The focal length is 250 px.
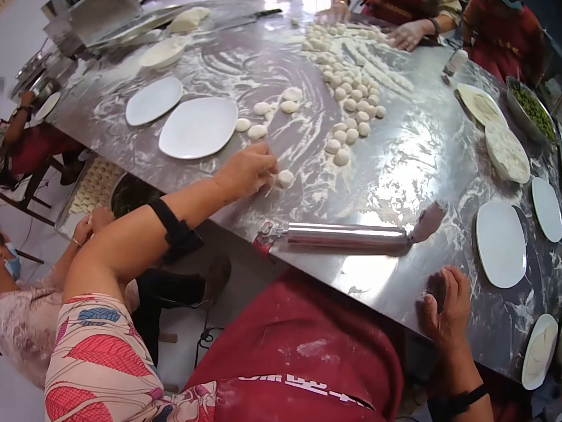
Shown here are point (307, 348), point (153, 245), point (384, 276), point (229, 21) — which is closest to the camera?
point (153, 245)

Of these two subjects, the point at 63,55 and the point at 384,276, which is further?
the point at 63,55

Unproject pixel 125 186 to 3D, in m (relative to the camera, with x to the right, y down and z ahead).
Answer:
(-0.564, -0.100, 0.786)

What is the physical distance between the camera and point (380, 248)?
0.395 metres

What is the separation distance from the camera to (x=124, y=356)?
0.153m

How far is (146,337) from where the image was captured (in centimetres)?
59.9

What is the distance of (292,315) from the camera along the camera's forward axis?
1.350ft

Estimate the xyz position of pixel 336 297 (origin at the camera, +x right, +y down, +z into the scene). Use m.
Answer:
(0.103, 0.153, 0.424)

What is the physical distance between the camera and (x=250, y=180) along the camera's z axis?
0.384 metres

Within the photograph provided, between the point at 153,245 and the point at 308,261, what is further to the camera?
the point at 308,261

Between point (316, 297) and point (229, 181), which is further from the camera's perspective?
point (316, 297)

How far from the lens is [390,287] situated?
0.385 m

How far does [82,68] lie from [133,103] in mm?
592

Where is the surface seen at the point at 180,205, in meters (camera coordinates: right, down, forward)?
(-0.135, -0.008, 0.318)

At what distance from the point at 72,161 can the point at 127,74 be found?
2.747 ft

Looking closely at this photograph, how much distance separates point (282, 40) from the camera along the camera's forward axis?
0.659 metres

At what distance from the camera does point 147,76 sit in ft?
2.153

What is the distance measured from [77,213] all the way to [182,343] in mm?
721

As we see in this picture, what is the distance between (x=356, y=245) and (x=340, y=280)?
0.062 metres

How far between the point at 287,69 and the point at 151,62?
1.419 ft

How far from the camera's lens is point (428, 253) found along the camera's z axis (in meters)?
0.399

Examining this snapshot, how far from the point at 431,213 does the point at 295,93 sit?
1.323ft

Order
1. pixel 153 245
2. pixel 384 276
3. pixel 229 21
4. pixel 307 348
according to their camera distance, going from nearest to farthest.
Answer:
pixel 153 245 < pixel 307 348 < pixel 384 276 < pixel 229 21
